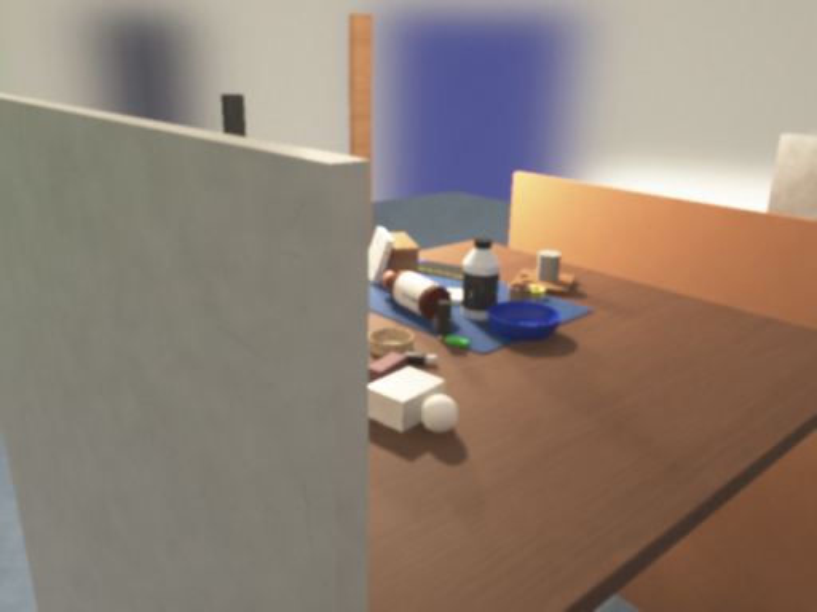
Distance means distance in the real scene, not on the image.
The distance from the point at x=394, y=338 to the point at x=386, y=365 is 13.4 cm.
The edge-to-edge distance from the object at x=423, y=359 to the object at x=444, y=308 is 9.3 cm.
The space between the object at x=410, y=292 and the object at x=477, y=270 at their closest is 2.3 cm.
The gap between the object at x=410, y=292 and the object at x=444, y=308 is 4.8 cm.
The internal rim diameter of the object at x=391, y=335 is 6.4 cm.
